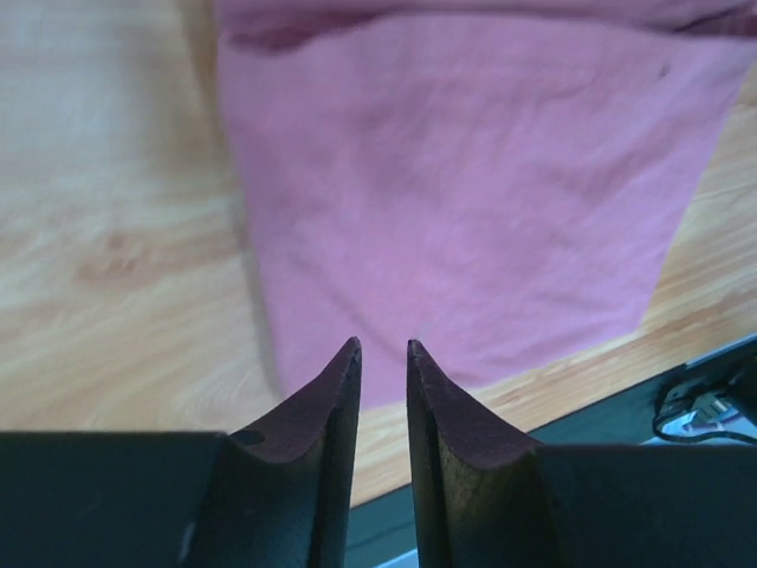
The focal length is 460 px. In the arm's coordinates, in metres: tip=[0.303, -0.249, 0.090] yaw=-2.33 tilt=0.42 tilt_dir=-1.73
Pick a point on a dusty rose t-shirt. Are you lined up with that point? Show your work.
Dusty rose t-shirt: at (468, 178)
Going straight down, the gripper lands at: (332, 251)
Offset right in the picture ≈ 0.060 m
Offset up in the picture ≈ 0.027 m
Picture right, in the arm's axes = (cos(yaw), sin(yaw)) = (cos(-2.33), sin(-2.33)) = (-0.688, -0.725)
Picture up, in the arm's axes = (-sin(yaw), cos(yaw)) = (0.725, -0.688)
Move = offset right · picture right + offset up · picture up = 0.060 · (-0.688, -0.725) + 0.027 · (0.725, -0.688) = (-0.022, -0.062) m
Target = tip + move = (0.303, -0.249) + (-0.022, -0.062) = (0.281, -0.311) m
Distance to move = √((-0.022)² + (-0.062)²) = 0.066 m
Lined up (within 0.02 m)? 0.066 ≥ 0.02, so no
